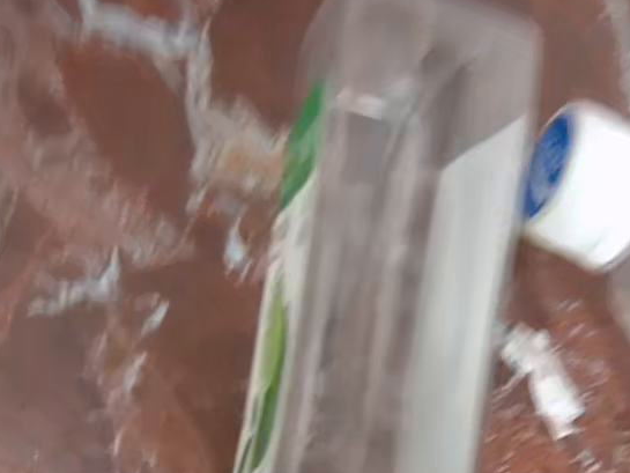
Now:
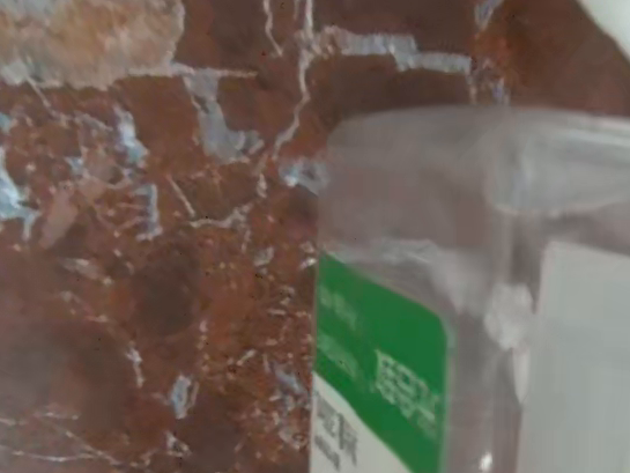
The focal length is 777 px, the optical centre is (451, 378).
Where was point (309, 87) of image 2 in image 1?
hidden
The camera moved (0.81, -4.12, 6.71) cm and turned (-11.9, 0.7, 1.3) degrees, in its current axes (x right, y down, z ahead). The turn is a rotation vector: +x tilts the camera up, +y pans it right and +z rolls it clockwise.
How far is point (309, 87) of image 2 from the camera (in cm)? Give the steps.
Same point in image 1: hidden, so can't triangulate
Estimated depth ~ 12.2 cm
